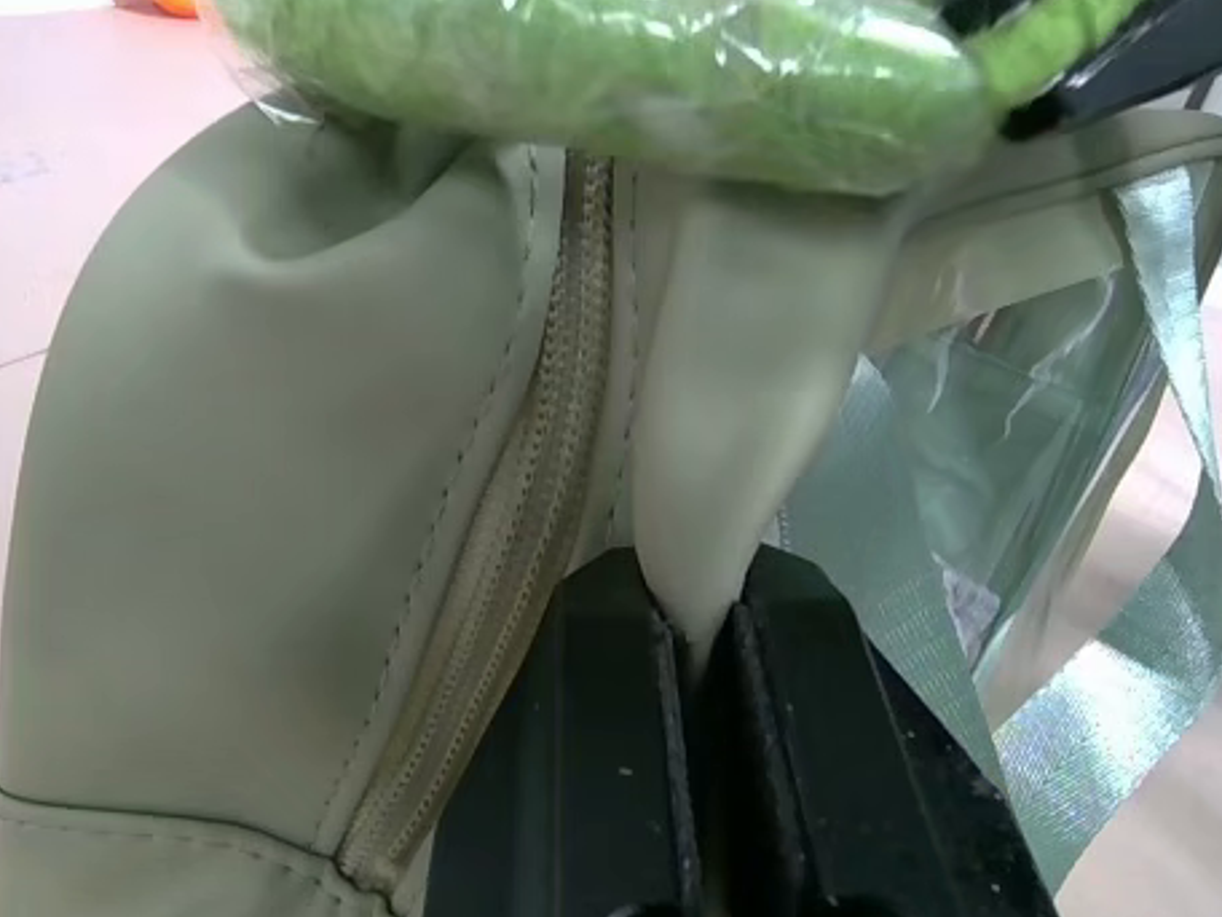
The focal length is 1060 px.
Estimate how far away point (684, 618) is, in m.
0.085
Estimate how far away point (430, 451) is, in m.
0.093
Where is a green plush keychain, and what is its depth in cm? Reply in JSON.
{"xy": [582, 14], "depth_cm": 6.5}
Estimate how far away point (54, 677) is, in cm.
11.0
